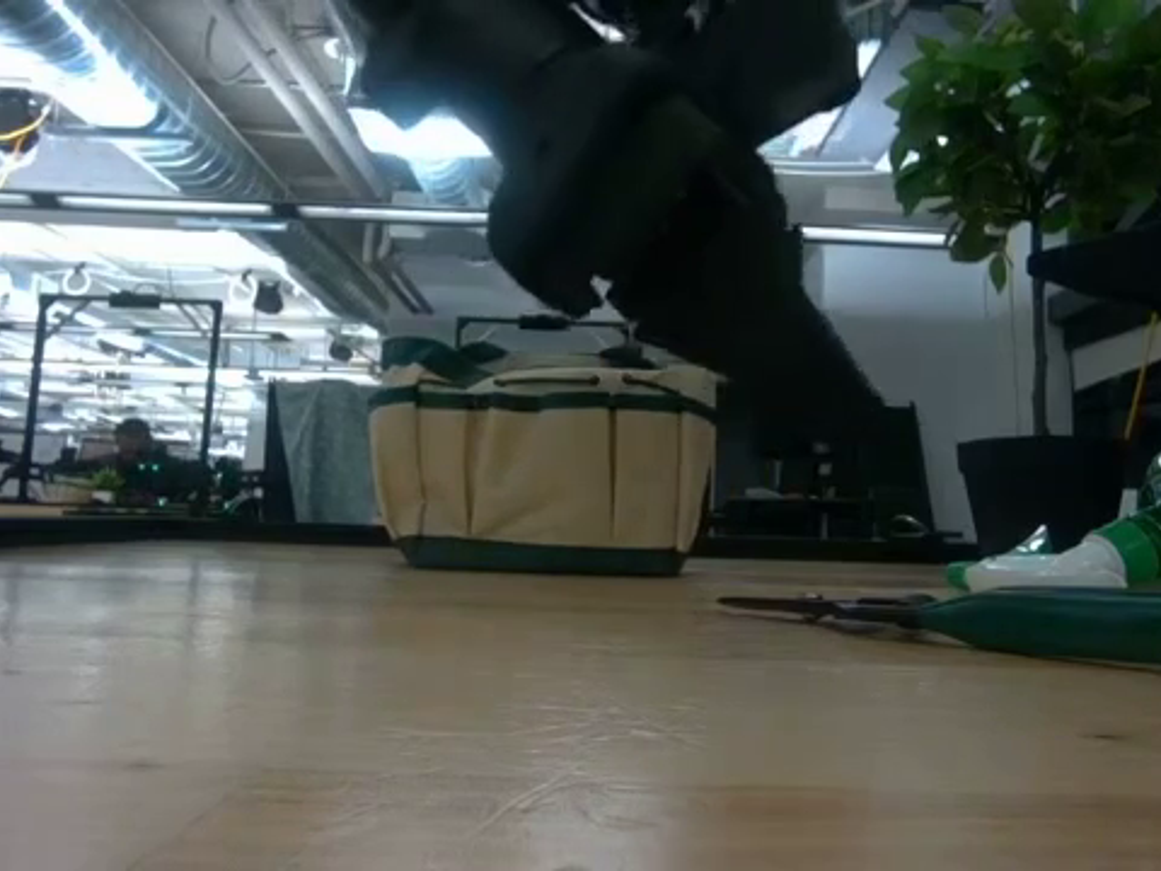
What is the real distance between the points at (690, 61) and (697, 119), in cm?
7.9
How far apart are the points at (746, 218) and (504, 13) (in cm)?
11.6
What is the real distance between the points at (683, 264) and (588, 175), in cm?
4.6
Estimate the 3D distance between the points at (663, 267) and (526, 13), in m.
0.108
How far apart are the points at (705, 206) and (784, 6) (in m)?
0.069
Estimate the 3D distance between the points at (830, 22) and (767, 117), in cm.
4.0
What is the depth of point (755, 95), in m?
0.246
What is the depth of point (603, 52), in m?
0.254
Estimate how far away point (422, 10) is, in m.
0.271
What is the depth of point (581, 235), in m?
0.190
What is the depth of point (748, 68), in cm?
23.9
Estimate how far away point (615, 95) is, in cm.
18.6
